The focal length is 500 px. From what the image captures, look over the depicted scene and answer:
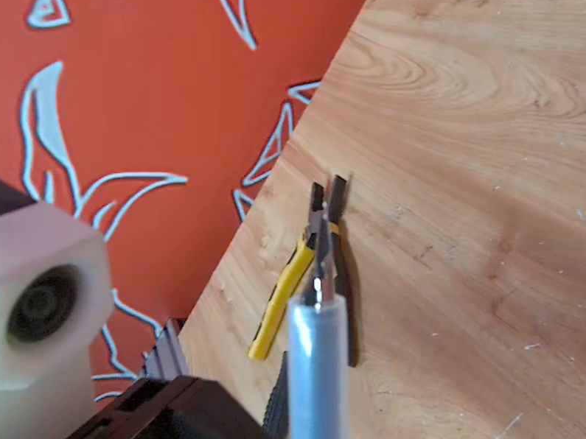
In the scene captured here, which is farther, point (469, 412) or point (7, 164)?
point (7, 164)

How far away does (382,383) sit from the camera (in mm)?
339

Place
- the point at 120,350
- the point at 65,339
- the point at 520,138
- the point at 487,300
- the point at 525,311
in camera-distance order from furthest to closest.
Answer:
the point at 120,350 > the point at 520,138 > the point at 487,300 > the point at 525,311 > the point at 65,339

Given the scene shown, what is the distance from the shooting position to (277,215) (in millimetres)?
535

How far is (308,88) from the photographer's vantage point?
0.618 m

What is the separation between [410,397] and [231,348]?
0.238 meters

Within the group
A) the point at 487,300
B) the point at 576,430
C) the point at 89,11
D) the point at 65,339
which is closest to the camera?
the point at 65,339

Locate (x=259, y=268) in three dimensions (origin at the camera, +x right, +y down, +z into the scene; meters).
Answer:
(-0.034, 0.050, 0.525)

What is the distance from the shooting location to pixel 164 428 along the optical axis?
162mm

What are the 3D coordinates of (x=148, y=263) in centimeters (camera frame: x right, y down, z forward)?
(-17.4, 5.2, 61.5)

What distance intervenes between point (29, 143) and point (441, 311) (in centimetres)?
43.3

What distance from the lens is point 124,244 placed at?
1.951ft

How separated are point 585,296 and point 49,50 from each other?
1.638ft

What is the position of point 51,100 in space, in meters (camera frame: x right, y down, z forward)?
(-0.238, -0.109, 0.518)

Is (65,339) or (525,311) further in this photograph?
(525,311)

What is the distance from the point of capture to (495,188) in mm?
327

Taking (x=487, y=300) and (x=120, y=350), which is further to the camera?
(x=120, y=350)

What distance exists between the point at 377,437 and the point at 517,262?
14.3cm

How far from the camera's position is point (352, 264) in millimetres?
411

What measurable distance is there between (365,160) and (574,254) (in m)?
0.215

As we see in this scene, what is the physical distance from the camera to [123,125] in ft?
1.810

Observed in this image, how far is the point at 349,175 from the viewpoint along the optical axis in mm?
462

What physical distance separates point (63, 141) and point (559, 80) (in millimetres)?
463
